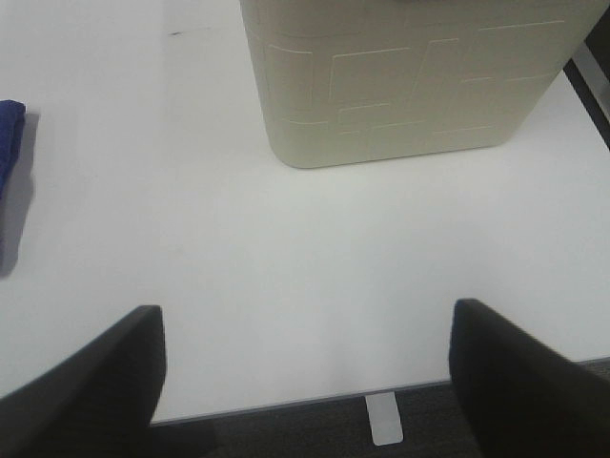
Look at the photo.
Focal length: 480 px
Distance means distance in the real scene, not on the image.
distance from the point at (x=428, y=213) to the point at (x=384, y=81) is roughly 125 mm
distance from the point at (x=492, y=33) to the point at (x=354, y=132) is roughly 113 mm
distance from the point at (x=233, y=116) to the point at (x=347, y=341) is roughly 218 mm
